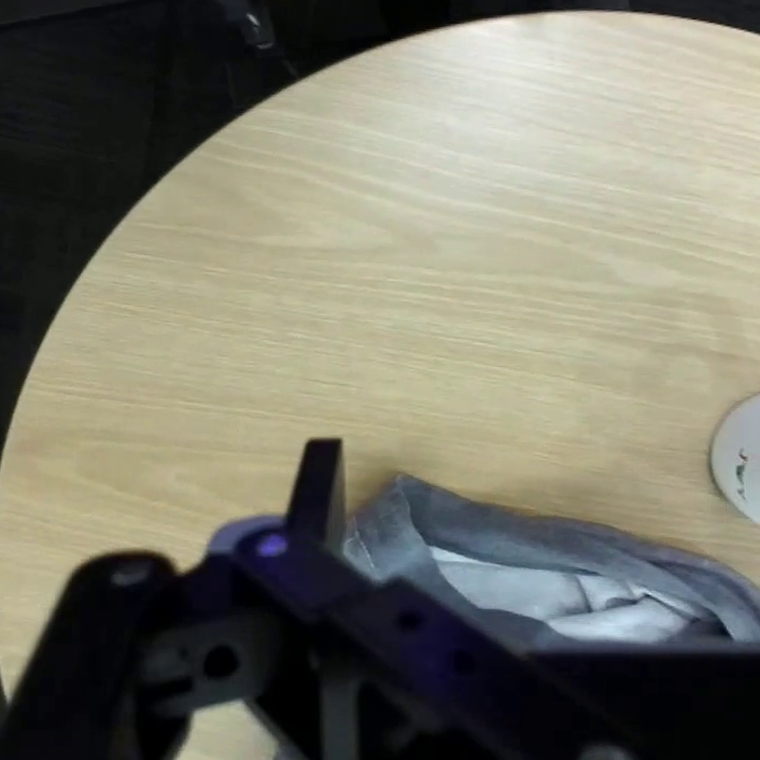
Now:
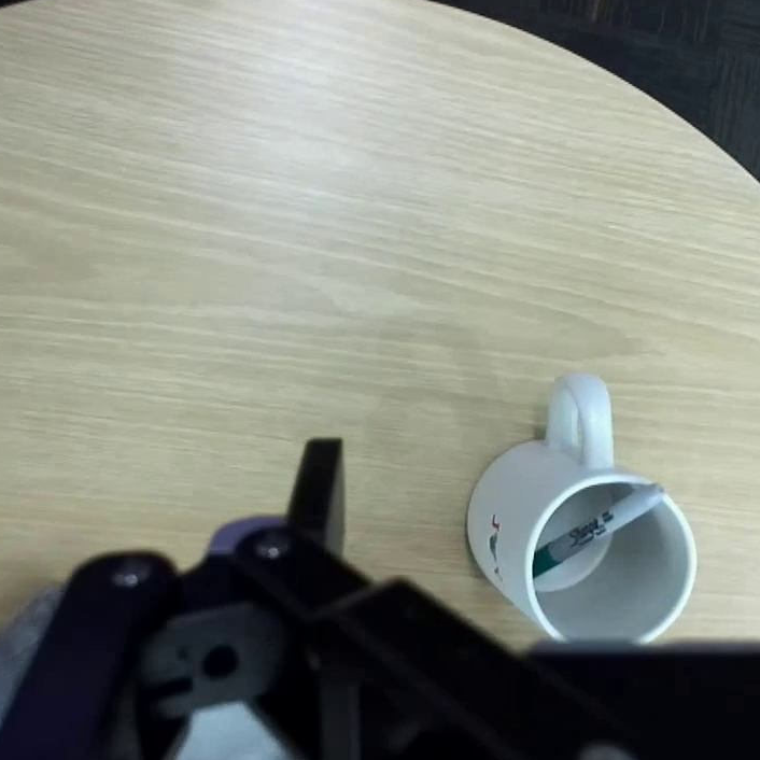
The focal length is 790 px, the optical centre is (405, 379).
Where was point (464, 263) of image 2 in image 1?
[727, 245]
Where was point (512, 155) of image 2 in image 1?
out of view
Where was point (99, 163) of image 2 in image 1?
[447, 164]
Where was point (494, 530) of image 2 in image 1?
[742, 460]
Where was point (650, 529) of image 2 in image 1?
out of view
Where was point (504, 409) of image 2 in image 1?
[751, 365]
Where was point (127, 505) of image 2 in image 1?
[453, 421]
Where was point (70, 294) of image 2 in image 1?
[421, 264]
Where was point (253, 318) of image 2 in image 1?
[553, 285]
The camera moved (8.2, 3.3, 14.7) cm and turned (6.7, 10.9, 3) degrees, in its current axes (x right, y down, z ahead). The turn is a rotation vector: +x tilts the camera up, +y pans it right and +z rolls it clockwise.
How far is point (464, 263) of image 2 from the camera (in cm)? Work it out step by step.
In image 1: (727, 245)
Lens distortion: small
Corrected for the turn = (727, 245) rotated by (-6.7, -10.9, -3) degrees = (555, 332)
Parallax in x = 555 - 464 = 91 px
Pixels from centre = 555 - 405 = 150 px
Depth = (focal length * move right - pixels from centre * move ahead) / parallax = (790 * 8.2 - 150 * 14.7) / 91 = (6478 - 2205) / 91 = 4273 / 91 = 47.0 cm
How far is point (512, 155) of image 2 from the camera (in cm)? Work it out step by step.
In image 1: out of view, so can't triangulate
Depth ≈ 47.4 cm
